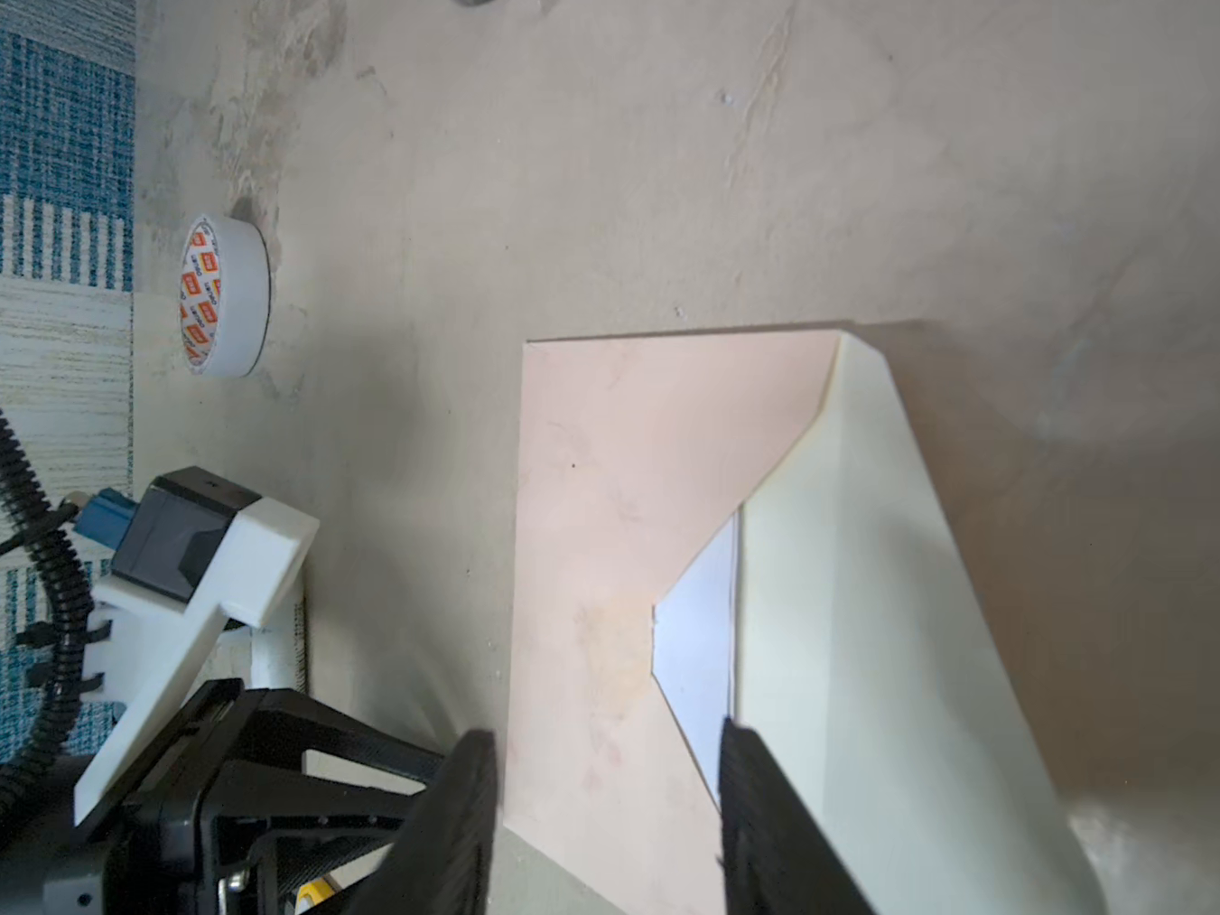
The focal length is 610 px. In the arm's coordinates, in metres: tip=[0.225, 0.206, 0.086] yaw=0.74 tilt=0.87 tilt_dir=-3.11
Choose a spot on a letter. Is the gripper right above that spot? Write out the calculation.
Letter: pixel (701, 632)
Where the gripper would land: (799, 658)
Error right in the image ≈ -0.028 m
Error up in the image ≈ 0.001 m
Image right, in the arm's axes = (cos(yaw), sin(yaw)) = (cos(0.74), sin(0.74)) = (0.738, 0.674)
Image up, in the arm's axes = (-sin(yaw), cos(yaw)) = (-0.674, 0.738)
Move = error right · image right + error up · image up = -0.028 · (0.738, 0.674) + 0.001 · (-0.674, 0.738) = (-0.021, -0.018) m
Goal = tip + move = (0.225, 0.206) + (-0.021, -0.018) = (0.204, 0.188) m
Length of the move = √((-0.021)² + (-0.018)²) = 0.028 m
Lined up (within 0.02 m)? 0.028 ≥ 0.02, so no
